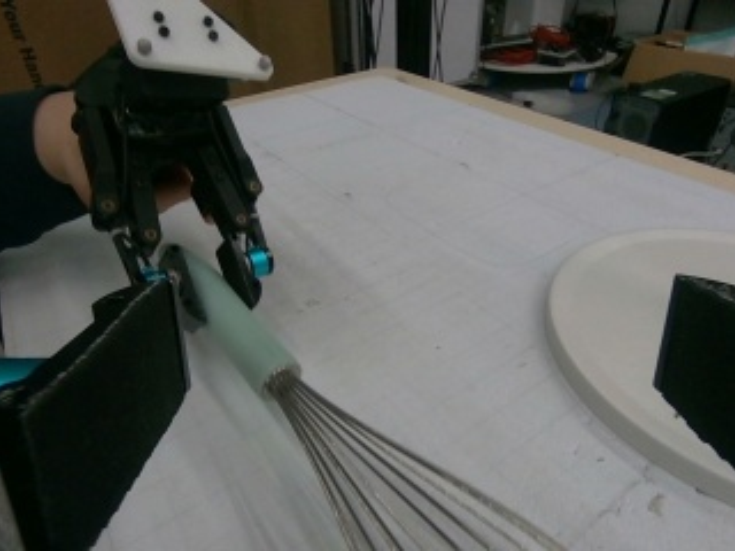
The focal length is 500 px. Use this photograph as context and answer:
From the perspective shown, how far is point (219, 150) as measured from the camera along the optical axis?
10.32 inches

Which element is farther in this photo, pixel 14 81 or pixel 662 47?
pixel 662 47

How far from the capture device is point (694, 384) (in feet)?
0.28

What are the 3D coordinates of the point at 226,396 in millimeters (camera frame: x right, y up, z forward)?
(-71, -60, 250)

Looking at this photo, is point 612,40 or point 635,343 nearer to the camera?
point 635,343

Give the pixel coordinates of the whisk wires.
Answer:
[398, 483]

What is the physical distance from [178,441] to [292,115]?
45.8 centimetres

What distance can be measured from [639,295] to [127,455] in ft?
0.94

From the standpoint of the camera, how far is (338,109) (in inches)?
24.16

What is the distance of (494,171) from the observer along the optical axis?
1.475 feet

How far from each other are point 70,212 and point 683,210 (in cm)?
43.3

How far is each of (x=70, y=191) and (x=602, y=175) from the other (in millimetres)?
409

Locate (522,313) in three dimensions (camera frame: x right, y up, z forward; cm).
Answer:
(9.0, -2.2, 29.0)

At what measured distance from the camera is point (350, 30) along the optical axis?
6.983 feet

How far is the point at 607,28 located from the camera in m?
2.89

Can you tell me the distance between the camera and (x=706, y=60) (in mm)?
2140

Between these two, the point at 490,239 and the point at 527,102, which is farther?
the point at 527,102

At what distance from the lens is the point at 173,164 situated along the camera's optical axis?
27.2 centimetres
